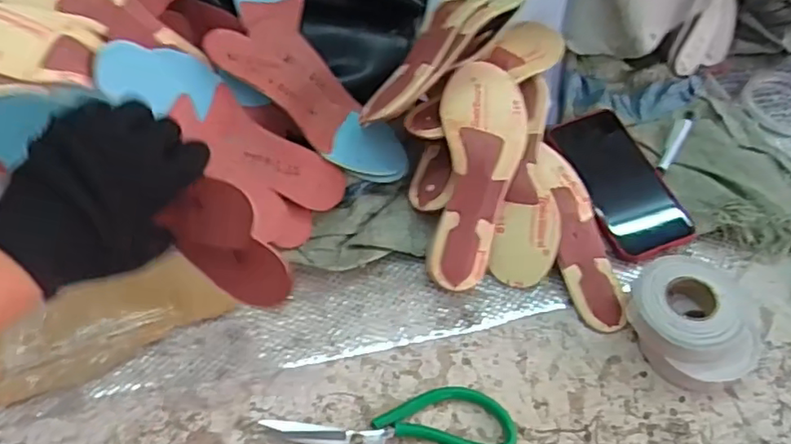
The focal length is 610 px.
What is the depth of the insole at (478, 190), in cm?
54.2
